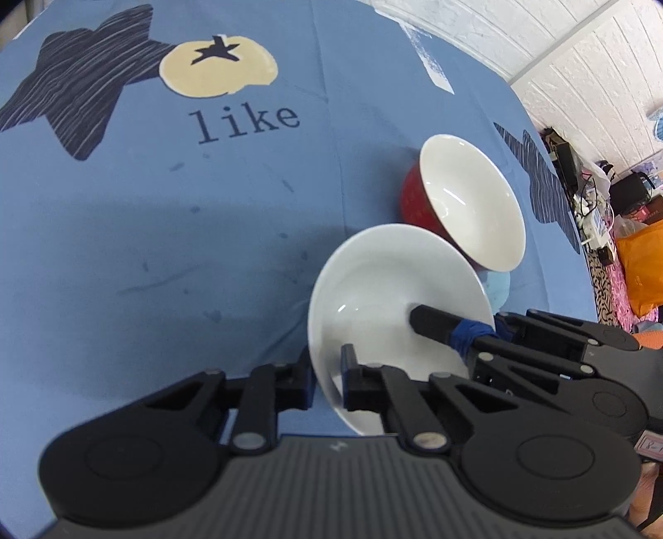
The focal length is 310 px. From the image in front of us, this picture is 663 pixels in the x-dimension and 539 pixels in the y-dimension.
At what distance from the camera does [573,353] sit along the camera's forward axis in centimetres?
13.4

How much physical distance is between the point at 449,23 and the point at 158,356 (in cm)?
63.4

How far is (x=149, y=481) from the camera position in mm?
40

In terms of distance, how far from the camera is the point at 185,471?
0.04m

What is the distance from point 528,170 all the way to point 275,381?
0.45 m

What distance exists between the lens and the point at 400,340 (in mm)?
176

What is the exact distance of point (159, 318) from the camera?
14.0cm

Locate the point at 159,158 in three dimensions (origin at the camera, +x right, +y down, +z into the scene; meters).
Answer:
(-0.116, -0.074, 0.162)

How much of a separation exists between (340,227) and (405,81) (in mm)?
230

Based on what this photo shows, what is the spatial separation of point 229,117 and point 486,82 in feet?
1.58

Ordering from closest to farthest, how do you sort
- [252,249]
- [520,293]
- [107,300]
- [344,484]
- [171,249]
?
[344,484], [107,300], [171,249], [252,249], [520,293]

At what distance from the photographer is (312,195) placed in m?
0.20

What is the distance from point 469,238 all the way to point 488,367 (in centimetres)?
14.5

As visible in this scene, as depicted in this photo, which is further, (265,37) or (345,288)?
(265,37)

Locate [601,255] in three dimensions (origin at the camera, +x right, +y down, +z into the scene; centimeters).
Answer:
(75.3, -5.8, 65.9)

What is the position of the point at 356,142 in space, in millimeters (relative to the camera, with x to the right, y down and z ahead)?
(12, -108, 234)

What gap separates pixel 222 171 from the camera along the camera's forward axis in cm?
17.8

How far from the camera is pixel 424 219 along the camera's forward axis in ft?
0.59

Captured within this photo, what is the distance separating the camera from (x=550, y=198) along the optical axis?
38.4 cm

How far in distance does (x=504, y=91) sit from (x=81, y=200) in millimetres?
654

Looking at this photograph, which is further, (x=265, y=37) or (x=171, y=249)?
(x=265, y=37)

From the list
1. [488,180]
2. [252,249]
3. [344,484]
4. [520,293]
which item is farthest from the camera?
[520,293]
